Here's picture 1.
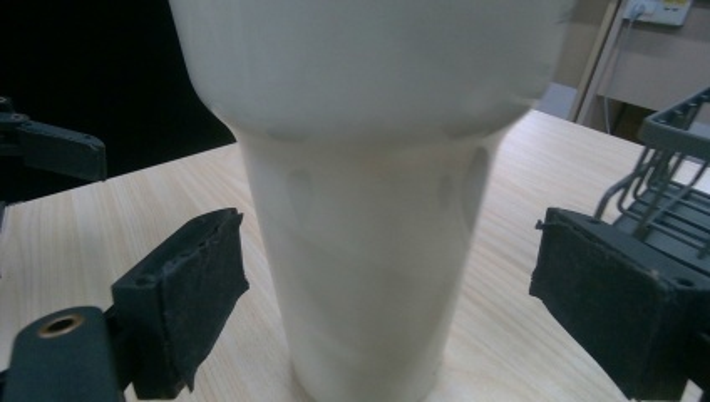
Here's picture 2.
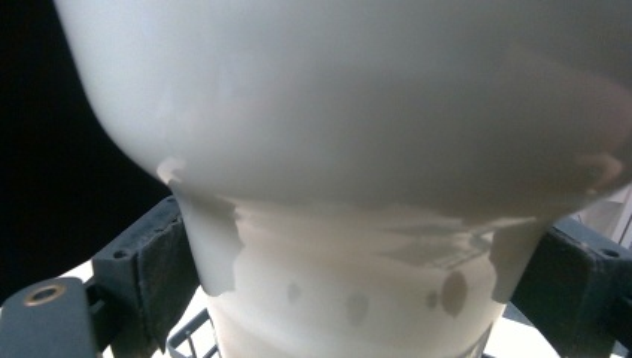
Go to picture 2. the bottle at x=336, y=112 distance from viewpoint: 4.2 cm
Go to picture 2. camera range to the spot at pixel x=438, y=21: 3.8 cm
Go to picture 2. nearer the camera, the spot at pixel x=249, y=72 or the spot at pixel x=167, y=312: The spot at pixel x=249, y=72
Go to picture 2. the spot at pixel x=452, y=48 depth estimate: 3.9 cm
